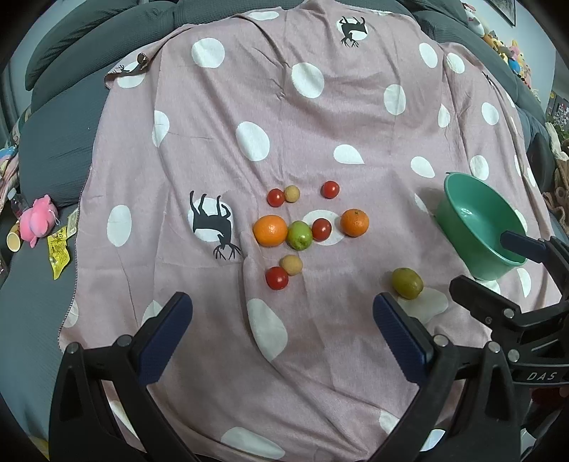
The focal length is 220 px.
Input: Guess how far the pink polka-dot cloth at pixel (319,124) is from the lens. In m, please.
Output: 0.378
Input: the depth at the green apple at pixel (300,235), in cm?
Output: 28.1
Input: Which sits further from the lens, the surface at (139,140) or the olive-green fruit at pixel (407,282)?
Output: surface at (139,140)
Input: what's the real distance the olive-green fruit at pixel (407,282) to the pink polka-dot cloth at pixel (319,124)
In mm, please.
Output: 317
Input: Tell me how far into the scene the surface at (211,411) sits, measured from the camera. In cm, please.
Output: 15.2
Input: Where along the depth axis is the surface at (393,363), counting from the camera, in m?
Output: 0.166
